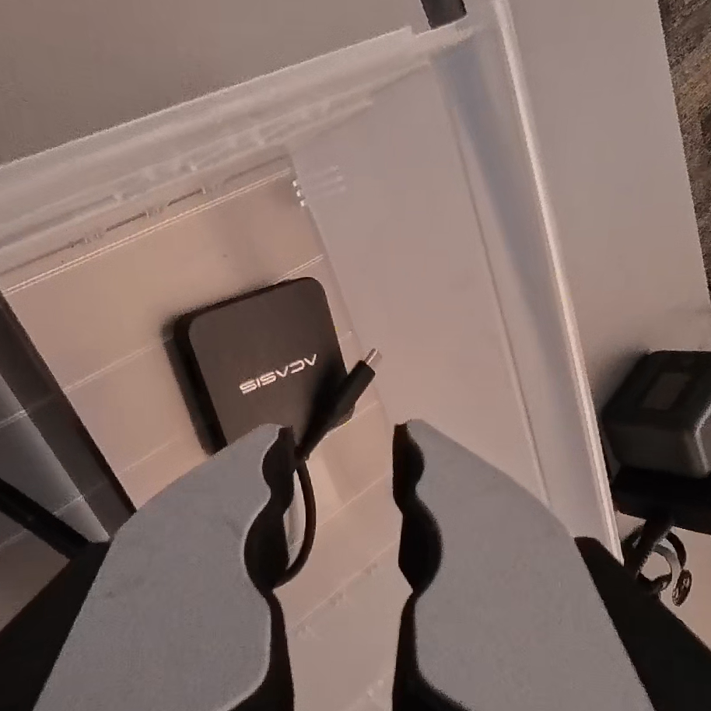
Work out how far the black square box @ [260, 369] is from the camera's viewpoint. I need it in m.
0.239
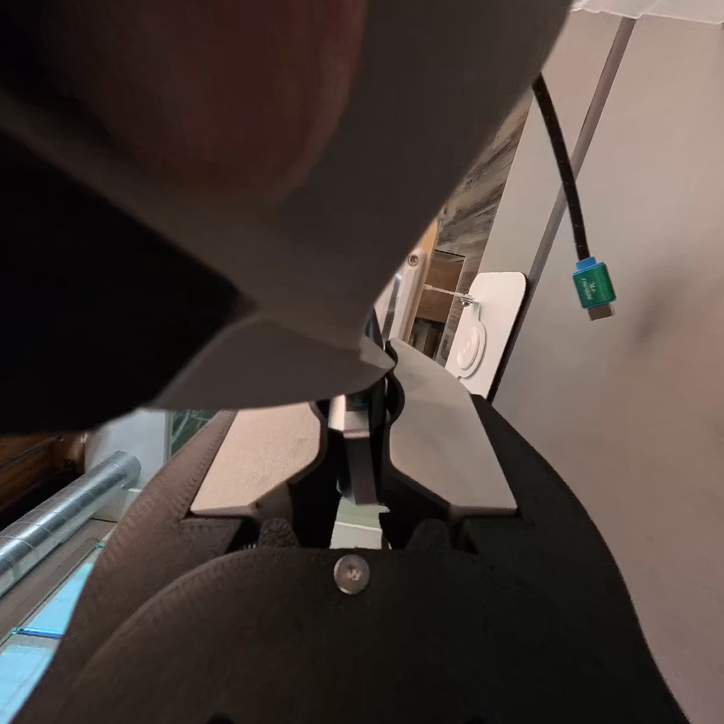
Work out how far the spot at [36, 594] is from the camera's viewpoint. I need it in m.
2.355
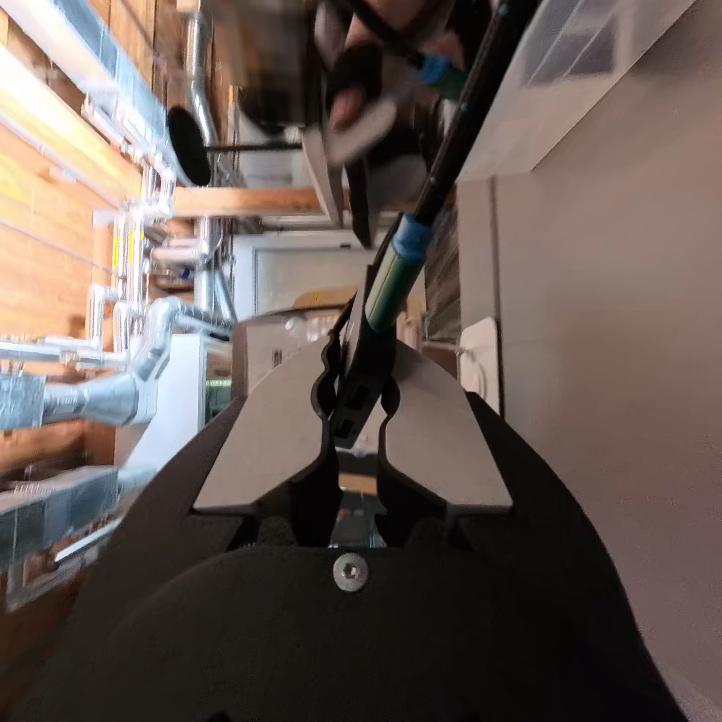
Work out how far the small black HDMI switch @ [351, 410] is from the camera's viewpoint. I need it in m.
0.108
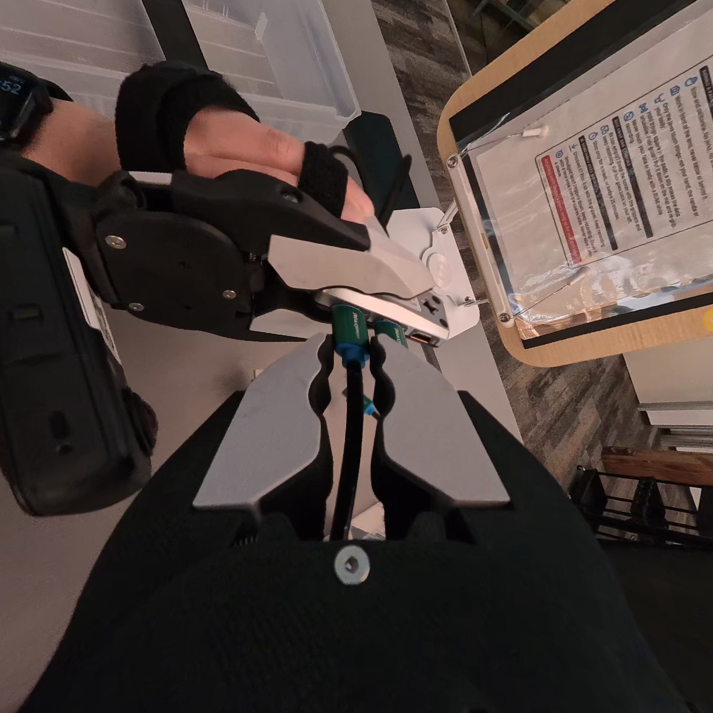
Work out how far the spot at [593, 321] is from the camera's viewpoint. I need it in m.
0.330
